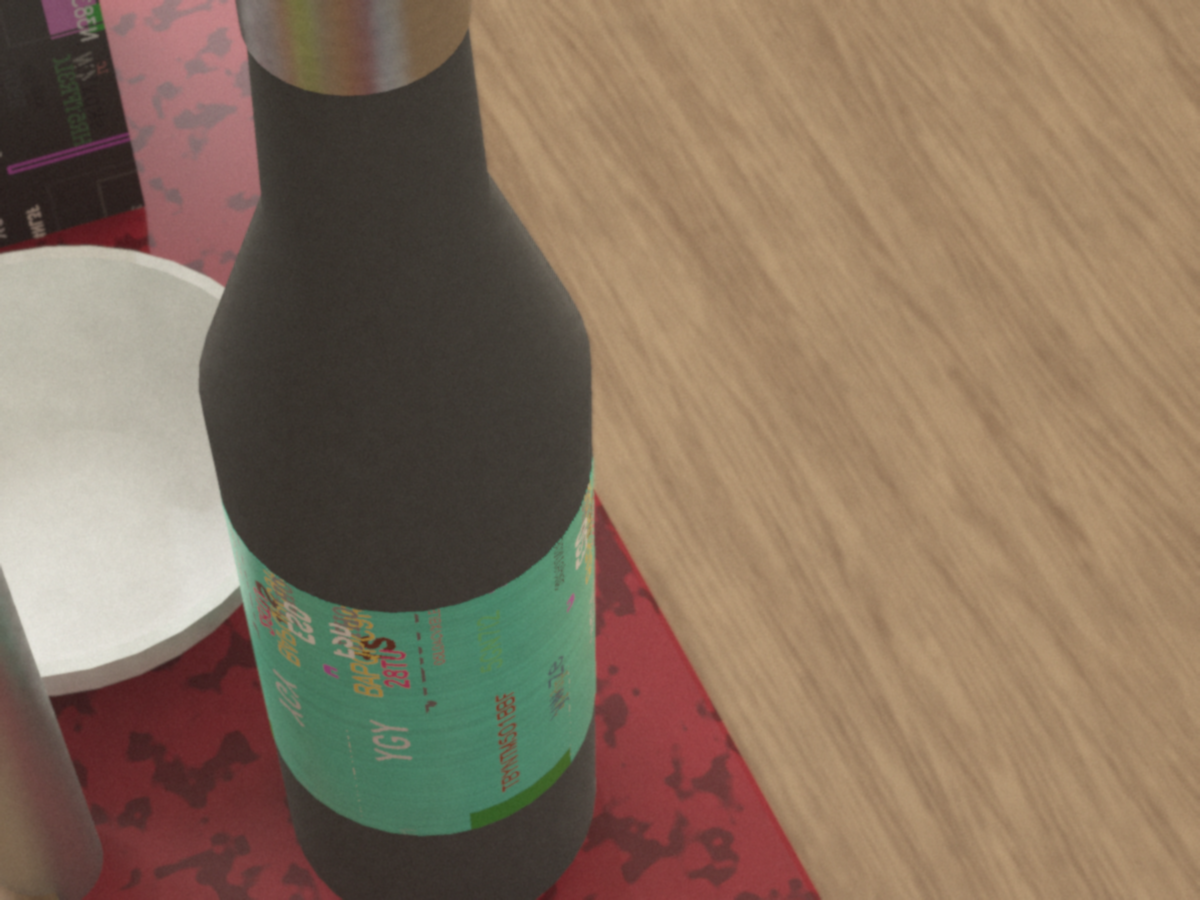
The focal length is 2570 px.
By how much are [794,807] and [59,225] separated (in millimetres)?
1024

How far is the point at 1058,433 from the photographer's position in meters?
1.702

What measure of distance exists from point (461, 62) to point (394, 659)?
112 mm

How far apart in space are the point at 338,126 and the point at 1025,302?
4.844ft

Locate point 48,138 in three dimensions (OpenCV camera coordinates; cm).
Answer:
(-12.1, -6.8, 56.3)

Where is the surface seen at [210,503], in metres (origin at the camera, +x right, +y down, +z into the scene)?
(-0.081, 0.011, 0.538)

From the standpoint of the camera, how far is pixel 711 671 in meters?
1.599

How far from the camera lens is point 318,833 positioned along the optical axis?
18.66 inches

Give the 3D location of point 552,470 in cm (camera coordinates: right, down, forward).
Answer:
(-0.7, 0.3, 38.4)

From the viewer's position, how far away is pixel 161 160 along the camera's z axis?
600 mm

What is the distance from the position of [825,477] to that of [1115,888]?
332 millimetres

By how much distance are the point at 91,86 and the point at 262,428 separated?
20.7 centimetres

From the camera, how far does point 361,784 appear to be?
443 millimetres

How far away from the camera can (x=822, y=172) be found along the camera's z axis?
183.5 cm

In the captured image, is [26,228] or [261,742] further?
[26,228]

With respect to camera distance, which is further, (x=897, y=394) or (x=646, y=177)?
(x=646, y=177)

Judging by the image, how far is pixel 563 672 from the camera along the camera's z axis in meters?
0.435

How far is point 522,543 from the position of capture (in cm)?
39.1

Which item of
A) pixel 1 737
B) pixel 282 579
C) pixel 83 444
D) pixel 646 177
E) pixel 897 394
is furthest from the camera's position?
pixel 646 177

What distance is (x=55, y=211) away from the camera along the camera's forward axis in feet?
1.906

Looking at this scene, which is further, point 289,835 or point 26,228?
point 26,228

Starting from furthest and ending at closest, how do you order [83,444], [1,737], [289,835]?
[83,444]
[289,835]
[1,737]

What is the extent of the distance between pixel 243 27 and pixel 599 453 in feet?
4.503
